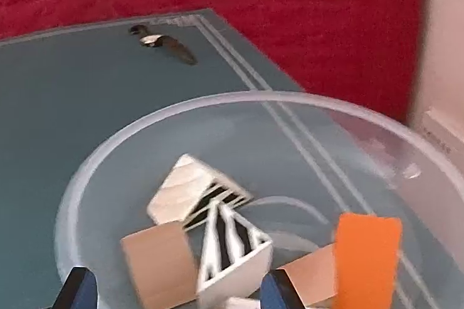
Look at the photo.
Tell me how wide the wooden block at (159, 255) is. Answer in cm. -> 3.1
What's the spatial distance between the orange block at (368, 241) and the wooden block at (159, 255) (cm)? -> 9.6
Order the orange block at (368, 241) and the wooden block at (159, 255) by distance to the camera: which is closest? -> orange block
